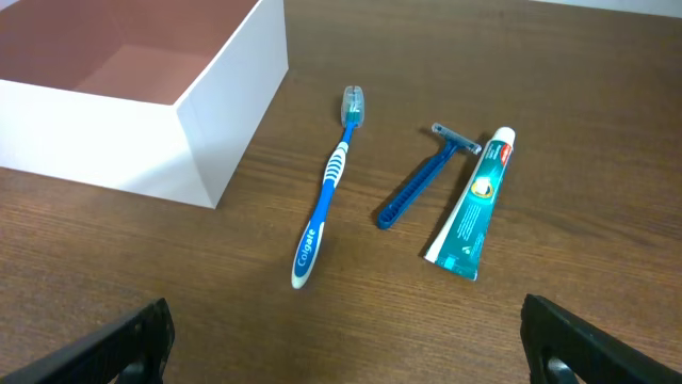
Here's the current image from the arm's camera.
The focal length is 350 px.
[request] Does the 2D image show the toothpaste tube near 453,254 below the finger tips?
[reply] No.
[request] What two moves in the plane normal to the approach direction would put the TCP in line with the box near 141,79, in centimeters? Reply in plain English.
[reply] In the wrist camera view, aligning the jaws with the box near 141,79 takes a move of 20.3 centimeters to the left and 2.9 centimeters up.
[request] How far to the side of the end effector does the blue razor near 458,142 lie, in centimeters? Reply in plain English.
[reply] Centering the tool tip on the blue razor near 458,142 calls for a sideways translation of 10.0 centimeters to the right.
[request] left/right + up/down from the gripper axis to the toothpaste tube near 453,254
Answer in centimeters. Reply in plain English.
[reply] The sideways and vertical offset from the gripper's axis to the toothpaste tube near 453,254 is 7.6 centimeters to the right and 6.3 centimeters down.
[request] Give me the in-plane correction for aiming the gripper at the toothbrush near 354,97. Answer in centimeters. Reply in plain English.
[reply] Depth aside, aligning with the toothbrush near 354,97 needs a move of 1.3 centimeters to the right and 1.9 centimeters up.
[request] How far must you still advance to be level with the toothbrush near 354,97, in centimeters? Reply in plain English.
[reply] The toothbrush near 354,97 lies ahead of the gripper tips, along the gripper axis, by 24.3 centimeters.
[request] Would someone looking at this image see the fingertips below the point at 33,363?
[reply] No.
